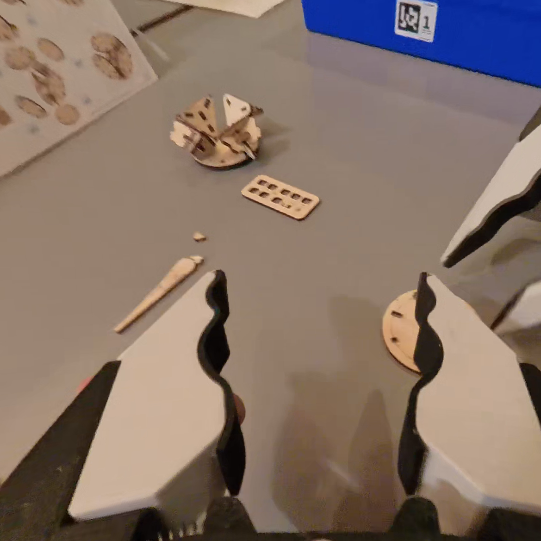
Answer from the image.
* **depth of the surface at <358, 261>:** 0.224 m.
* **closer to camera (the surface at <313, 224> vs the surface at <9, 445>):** The surface at <9, 445>.
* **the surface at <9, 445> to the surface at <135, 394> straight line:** 0.151 m.
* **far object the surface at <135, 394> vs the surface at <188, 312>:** The surface at <188, 312>.
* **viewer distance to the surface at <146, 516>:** 0.060 m.
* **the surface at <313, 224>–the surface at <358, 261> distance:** 0.044 m.
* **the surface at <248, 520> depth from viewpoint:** 0.055 m.
